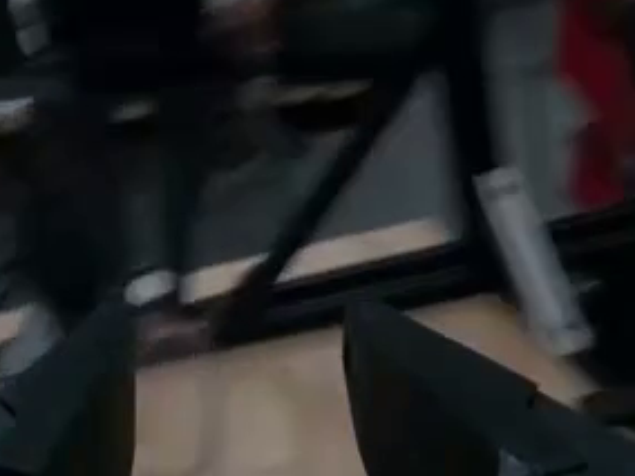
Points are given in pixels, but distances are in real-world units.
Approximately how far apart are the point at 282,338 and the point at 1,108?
0.443 m

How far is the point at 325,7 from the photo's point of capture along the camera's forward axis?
0.823ft

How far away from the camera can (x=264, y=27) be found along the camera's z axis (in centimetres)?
24.0

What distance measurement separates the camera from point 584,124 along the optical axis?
1784mm

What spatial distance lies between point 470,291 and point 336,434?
0.208m

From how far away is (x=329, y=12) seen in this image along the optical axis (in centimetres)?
25.1

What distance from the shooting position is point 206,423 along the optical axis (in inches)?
21.39

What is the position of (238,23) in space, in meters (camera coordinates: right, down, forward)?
(-0.026, -0.071, 0.236)

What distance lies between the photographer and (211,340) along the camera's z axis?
0.636 meters

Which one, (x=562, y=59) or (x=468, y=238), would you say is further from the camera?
(x=562, y=59)

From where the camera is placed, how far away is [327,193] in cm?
62.1

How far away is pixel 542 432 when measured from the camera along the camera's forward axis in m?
0.071

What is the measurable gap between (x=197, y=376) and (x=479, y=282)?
0.254 metres

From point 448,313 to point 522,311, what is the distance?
0.184ft

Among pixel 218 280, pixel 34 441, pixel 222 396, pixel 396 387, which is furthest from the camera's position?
pixel 218 280

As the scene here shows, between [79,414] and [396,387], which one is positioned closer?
[79,414]

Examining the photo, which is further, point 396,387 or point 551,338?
point 551,338

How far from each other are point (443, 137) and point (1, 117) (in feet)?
1.451

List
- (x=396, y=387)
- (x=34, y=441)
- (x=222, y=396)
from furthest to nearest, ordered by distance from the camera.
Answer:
(x=222, y=396), (x=396, y=387), (x=34, y=441)

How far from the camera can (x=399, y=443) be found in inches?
3.54

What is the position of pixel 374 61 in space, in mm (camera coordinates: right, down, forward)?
(19, -62, 259)

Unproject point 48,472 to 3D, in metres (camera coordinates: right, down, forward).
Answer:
(-0.022, 0.020, 0.058)

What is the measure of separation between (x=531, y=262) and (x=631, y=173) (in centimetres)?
113.2
